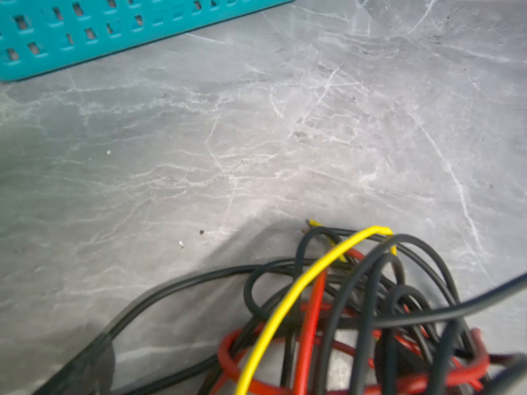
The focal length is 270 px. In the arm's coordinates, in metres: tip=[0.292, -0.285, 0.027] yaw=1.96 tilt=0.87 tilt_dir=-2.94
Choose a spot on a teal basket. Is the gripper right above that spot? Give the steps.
Teal basket: at (18, 21)
Spot straight below the gripper: (244, 347)
Error right in the picture ~ -0.090 m
Error up in the picture ~ 0.105 m
Picture right, in the arm's axes = (cos(yaw), sin(yaw)) = (cos(1.96), sin(1.96)) = (-0.379, 0.925)
Picture up, in the arm's axes = (-sin(yaw), cos(yaw)) = (-0.925, -0.379)
Move = error right * picture right + error up * picture up = -0.090 * (-0.379, 0.925) + 0.105 * (-0.925, -0.379) = (-0.063, -0.123) m
Target = tip + move = (0.292, -0.285) + (-0.063, -0.123) = (0.229, -0.408) m
Length of the move = sqrt((-0.063)**2 + (-0.123)**2) = 0.138 m
Lined up (within 0.02 m)? 0.138 >= 0.02, so no
